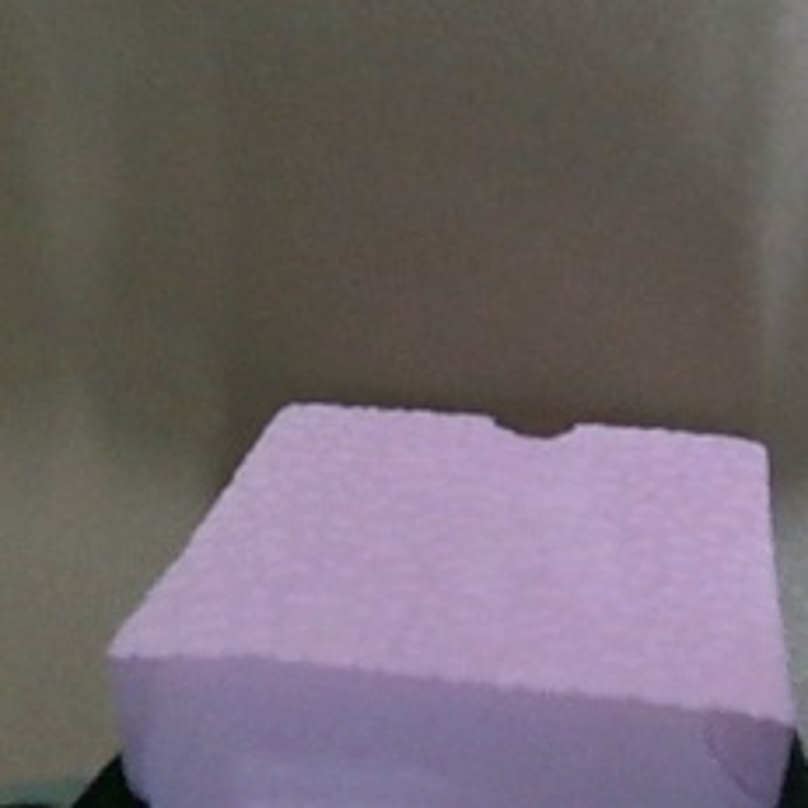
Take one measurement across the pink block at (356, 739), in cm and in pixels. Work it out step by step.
True span ≈ 5.8 cm
Endpoints: (124, 739), (788, 739)
Span in the image = 788 − 124 = 664 px
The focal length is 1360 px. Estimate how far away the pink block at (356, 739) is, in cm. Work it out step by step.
Depth = focal length × true span ÷ span in the image = 1360 × 5.8 ÷ 664 = 11.9 cm
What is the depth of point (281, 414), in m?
0.17
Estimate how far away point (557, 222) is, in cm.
16.7
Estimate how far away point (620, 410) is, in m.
0.17
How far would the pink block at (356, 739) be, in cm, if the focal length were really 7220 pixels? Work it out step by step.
Depth = focal length × true span ÷ span in the image = 7220 × 5.8 ÷ 664 = 63.1 cm
